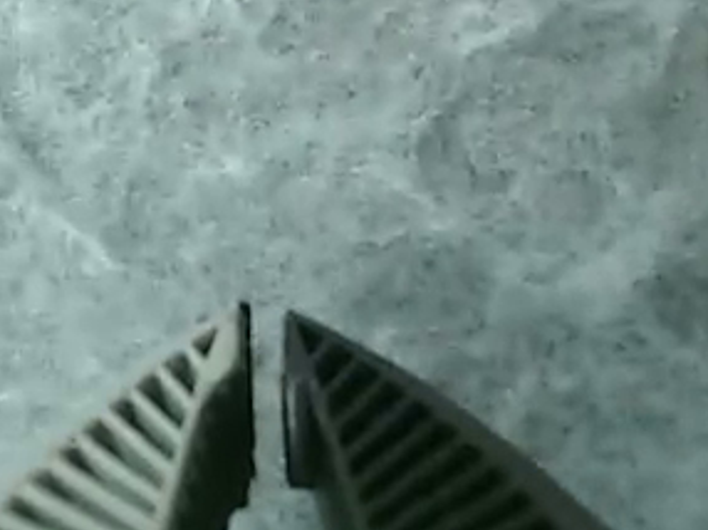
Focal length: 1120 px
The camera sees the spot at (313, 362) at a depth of 0.121 meters.
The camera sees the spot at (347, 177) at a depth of 0.155 meters.
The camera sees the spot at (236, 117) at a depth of 0.159 meters.
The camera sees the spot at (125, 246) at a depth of 0.157 meters.
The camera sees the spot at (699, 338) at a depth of 0.144 meters.
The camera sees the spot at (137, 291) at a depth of 0.155 meters.
